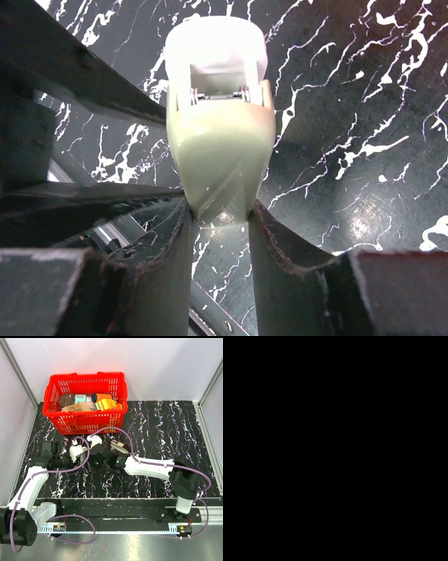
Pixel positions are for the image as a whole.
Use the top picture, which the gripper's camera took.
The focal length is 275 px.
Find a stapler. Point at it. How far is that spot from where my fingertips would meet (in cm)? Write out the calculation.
Where the fingertips would meet: pixel (223, 206), depth ≈ 14.9 cm
Stapler: pixel (218, 133), depth ≈ 6.5 cm
Forward = object depth − fingertip depth = 6.5 − 14.9 = -8.4 cm
Right of the fingertips ≈ 0.0 cm
Down from the fingertips ≈ -2.8 cm
Distance = √(forward² + right² + down²) = √((-8.4)² + 0.0² + (-2.8)²) = 8.9 cm
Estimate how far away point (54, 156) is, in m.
0.381
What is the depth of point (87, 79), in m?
0.101
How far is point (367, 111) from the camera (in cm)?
23.2
